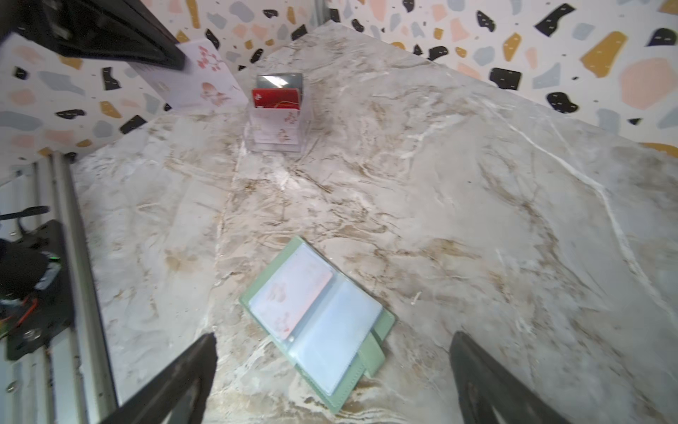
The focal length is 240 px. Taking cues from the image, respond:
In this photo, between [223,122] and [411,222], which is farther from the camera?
[223,122]

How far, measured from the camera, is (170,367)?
0.244 ft

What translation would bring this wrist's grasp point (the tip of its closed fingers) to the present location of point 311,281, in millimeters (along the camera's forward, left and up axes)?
(191, 26, -31)

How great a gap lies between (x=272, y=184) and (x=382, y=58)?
0.383 m

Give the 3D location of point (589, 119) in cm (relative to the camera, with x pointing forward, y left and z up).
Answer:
(39.0, -42.0, 13.7)

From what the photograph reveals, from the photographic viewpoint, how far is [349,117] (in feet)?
1.471

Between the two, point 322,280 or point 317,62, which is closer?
point 322,280

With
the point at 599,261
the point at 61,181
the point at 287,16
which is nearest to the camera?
the point at 599,261

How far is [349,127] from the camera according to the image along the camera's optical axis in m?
0.434

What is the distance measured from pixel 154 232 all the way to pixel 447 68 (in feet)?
1.990

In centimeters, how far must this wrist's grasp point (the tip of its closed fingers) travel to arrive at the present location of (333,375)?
17.4

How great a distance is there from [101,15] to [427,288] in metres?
0.347

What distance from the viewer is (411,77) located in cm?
48.9

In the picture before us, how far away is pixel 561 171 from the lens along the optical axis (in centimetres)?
33.5

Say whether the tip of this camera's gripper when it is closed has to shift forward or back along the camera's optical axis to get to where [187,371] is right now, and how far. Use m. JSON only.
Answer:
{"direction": "back", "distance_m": 0.019}

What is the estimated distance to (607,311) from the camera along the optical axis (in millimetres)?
244

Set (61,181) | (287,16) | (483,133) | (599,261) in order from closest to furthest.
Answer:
(599,261)
(483,133)
(61,181)
(287,16)

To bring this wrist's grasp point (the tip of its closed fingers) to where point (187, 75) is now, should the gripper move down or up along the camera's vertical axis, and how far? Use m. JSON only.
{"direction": "up", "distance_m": 0.153}

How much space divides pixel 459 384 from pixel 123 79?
2.404 ft

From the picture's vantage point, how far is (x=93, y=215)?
399 mm

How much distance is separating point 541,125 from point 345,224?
354mm

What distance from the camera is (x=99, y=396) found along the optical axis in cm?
25.9

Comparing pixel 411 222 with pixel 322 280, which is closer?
pixel 322 280

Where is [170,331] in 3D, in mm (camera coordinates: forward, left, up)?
(286, 197, -137)

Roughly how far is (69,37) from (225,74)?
0.096 m

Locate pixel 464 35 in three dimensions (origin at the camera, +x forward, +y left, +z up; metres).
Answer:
(0.461, -0.254, 0.315)

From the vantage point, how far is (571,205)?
1.007 ft
